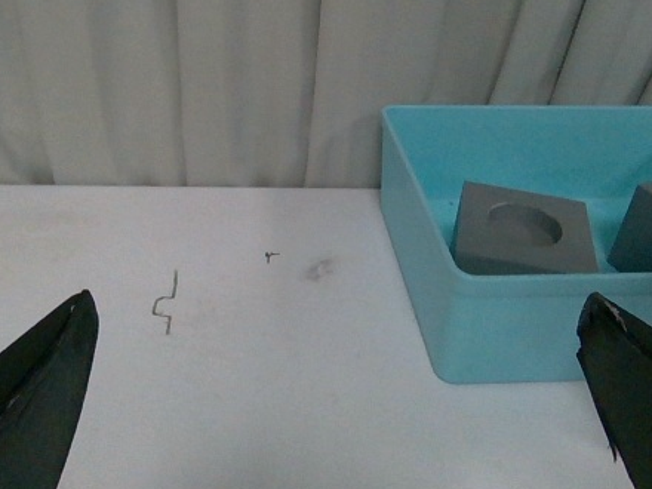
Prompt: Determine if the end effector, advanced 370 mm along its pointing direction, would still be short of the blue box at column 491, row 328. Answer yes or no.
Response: no

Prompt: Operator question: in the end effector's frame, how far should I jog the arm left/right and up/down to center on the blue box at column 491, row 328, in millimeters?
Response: 128 mm right and 197 mm down

